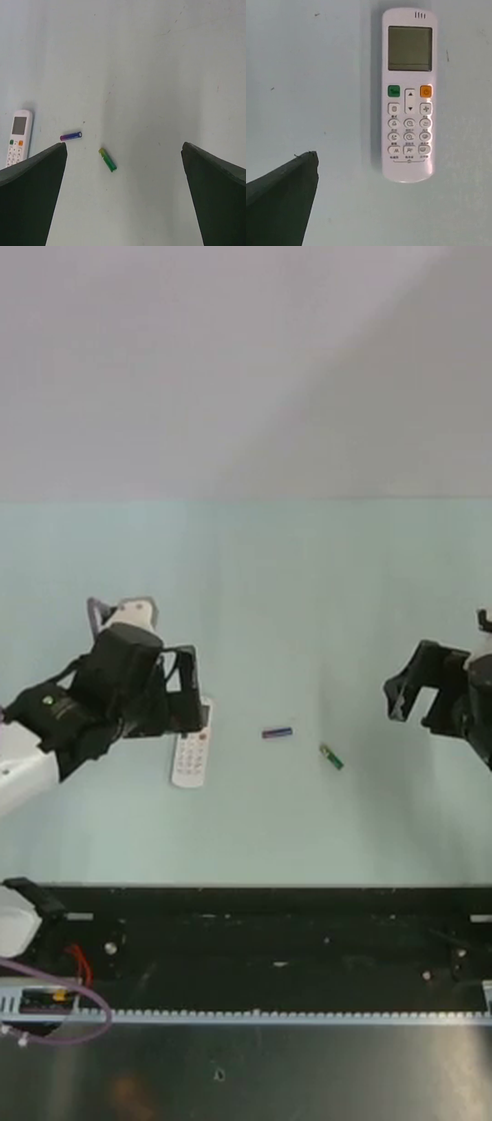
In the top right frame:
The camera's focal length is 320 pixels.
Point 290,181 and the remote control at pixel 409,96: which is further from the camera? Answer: remote control at pixel 409,96
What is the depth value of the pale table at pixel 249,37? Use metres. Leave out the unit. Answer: 0.270
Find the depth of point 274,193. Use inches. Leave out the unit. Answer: 4.3
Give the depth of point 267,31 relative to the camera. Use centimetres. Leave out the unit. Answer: 27.1
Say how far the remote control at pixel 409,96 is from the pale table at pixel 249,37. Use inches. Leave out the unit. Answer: 5.4
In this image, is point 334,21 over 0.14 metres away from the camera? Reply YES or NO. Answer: YES
